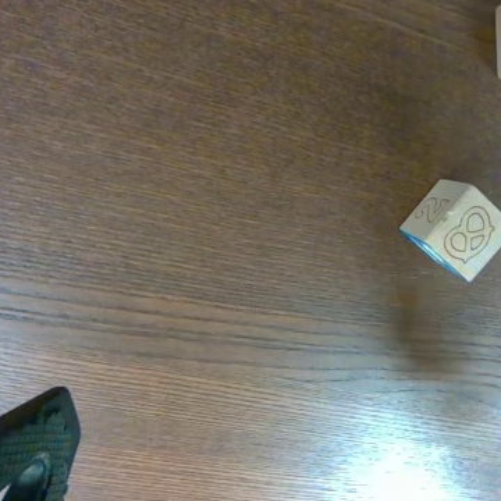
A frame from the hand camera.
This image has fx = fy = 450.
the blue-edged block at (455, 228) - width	3.9 cm
